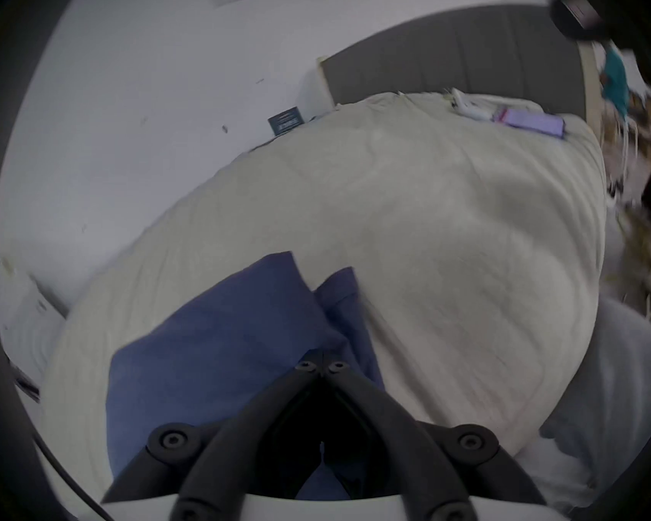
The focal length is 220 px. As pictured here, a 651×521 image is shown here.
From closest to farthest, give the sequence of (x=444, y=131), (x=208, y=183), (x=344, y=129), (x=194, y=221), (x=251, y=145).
(x=444, y=131)
(x=194, y=221)
(x=344, y=129)
(x=208, y=183)
(x=251, y=145)

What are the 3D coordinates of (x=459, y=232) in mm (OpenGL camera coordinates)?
(111, 23, -157)

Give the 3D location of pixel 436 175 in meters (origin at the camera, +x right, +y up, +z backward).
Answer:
(0.131, 0.099, -0.221)

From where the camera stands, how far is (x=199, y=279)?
0.797 ft

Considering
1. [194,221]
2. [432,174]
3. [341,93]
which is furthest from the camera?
[341,93]

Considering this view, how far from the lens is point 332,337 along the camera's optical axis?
4.46 inches

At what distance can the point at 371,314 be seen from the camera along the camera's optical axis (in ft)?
0.456

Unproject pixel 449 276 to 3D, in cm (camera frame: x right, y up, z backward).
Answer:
(8.6, -1.2, -13.5)

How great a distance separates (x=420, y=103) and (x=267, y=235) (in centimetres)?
52.9

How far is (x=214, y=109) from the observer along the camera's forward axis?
31.74 inches

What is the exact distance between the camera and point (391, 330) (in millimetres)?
126

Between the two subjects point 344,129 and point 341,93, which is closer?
point 344,129

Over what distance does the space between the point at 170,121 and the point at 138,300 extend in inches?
38.15

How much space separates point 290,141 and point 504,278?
62.6cm

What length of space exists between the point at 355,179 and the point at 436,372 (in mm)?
245

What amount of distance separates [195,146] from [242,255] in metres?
0.996

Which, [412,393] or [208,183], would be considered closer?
[412,393]

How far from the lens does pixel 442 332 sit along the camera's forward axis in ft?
0.368

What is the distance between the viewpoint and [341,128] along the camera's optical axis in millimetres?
473

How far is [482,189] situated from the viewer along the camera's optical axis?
179mm

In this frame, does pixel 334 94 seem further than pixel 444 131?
Yes

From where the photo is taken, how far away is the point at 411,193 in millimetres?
214

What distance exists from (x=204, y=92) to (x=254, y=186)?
878mm
